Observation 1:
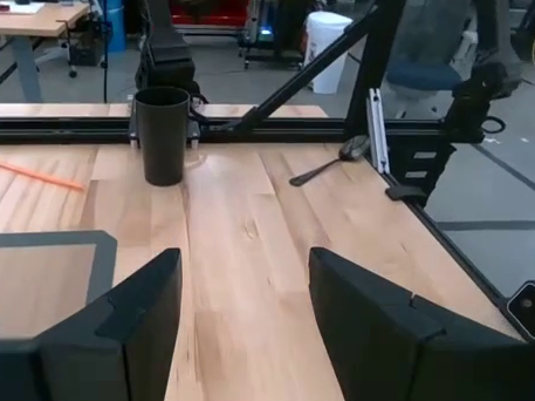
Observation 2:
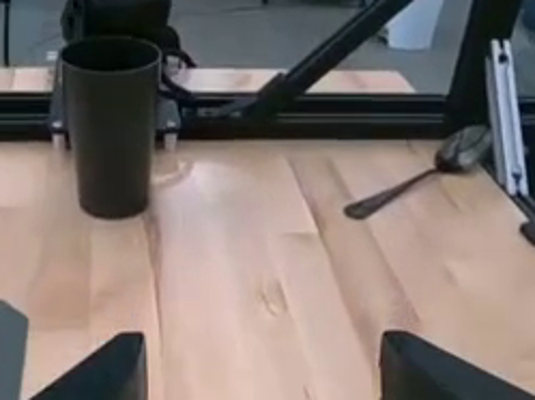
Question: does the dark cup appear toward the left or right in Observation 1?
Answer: left

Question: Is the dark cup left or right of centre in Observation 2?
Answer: left

